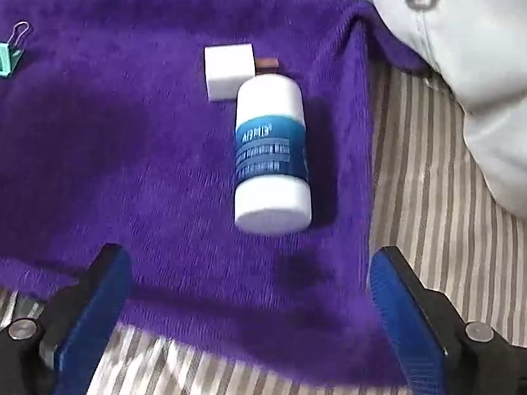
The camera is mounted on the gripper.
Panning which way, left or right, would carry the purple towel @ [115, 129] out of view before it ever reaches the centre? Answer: Right
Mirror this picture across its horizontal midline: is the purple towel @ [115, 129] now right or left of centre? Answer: Left
